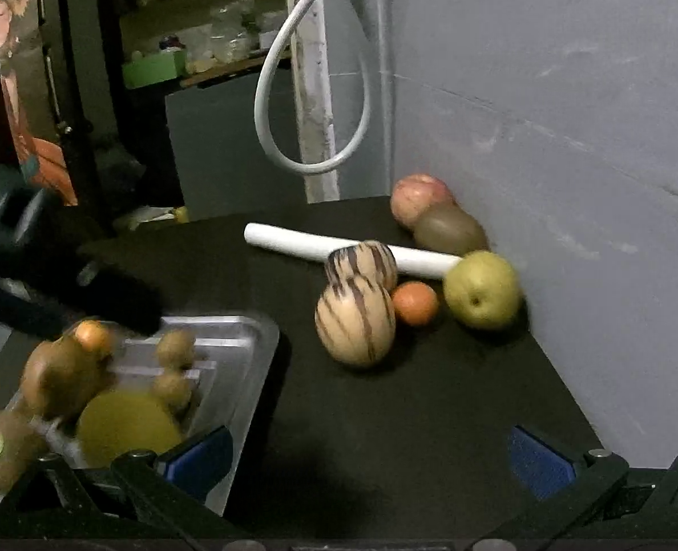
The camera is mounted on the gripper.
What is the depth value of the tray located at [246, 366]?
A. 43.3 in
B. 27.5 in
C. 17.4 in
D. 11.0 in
D. 11.0 in
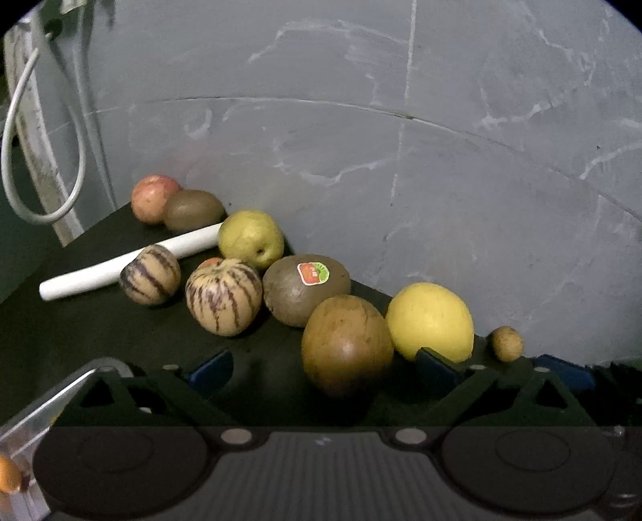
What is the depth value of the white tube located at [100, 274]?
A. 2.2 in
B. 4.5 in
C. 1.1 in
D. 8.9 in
D. 8.9 in
